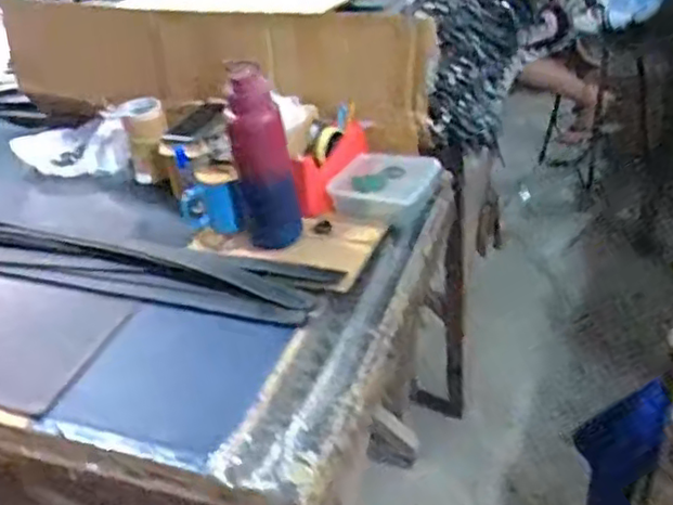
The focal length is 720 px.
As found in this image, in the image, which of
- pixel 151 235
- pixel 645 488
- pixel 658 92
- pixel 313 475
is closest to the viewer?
pixel 313 475

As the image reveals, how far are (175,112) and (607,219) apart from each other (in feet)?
4.937

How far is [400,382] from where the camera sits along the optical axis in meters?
1.722

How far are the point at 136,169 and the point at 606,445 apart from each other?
37.84 inches

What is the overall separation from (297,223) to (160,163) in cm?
30.3

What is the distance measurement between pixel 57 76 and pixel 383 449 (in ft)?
3.578

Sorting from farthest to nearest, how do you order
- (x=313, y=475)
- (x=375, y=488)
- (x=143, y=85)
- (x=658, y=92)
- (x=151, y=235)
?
(x=658, y=92), (x=375, y=488), (x=143, y=85), (x=151, y=235), (x=313, y=475)

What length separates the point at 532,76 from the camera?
2467 millimetres

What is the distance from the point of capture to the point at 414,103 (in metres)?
1.271

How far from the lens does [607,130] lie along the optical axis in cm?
221.6

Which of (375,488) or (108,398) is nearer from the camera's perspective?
(108,398)

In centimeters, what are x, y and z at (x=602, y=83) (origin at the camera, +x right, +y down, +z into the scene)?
(79.6, -50.5, 216.2)

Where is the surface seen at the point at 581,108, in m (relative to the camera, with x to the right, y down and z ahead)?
(0.782, -0.458, 2.302)

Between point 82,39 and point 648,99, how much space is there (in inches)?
57.40

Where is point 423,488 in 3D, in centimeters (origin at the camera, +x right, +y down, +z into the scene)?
(20.2, 55.0, 168.1)

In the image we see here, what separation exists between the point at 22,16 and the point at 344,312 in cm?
95.3

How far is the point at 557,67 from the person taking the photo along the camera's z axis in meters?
2.321

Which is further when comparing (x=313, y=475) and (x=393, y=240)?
(x=393, y=240)

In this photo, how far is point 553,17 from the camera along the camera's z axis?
6.868ft

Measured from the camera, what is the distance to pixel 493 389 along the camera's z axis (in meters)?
1.781

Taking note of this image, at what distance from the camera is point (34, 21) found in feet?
4.774

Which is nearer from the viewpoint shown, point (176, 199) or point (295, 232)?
point (295, 232)

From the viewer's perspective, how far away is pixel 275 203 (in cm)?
115.7
